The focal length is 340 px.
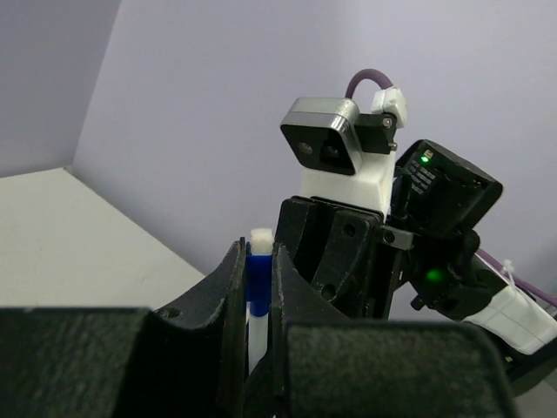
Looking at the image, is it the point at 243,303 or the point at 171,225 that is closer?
the point at 243,303

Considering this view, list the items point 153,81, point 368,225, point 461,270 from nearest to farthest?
point 368,225 < point 461,270 < point 153,81

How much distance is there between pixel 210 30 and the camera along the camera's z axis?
65.9 centimetres

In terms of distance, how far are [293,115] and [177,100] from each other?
0.597m

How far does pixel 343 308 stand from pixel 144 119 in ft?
2.325

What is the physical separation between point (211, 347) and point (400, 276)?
0.662ft

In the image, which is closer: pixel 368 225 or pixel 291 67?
pixel 368 225

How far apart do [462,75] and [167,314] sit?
25.13 inches

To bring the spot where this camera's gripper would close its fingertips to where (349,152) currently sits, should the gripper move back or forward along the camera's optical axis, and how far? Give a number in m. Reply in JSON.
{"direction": "forward", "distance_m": 0.037}

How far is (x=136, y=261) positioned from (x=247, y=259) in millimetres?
631

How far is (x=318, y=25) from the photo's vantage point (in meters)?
0.601

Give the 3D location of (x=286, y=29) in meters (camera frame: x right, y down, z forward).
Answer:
(0.017, -0.333, 0.619)

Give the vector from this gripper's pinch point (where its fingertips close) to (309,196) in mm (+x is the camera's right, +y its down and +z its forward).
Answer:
(27, -27, 74)

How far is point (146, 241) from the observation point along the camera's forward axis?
2.492ft

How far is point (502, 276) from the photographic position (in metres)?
0.310

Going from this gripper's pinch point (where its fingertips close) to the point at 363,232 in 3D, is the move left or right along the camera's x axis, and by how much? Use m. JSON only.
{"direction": "right", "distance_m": 0.050}

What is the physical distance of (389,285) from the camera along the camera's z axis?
0.633 feet

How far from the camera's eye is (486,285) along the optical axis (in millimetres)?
290

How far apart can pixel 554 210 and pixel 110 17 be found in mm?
920

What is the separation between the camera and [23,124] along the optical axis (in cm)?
67.0

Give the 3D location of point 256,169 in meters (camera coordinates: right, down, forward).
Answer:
(-0.043, -0.087, 0.709)

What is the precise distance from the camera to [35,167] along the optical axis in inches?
29.83

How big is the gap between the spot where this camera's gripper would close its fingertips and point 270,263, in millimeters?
12

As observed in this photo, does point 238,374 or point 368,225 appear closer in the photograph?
point 238,374

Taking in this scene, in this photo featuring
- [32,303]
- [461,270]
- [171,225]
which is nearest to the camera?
[461,270]

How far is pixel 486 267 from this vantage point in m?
0.291

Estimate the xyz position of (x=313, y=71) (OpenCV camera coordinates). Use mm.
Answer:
(67, -256, 625)
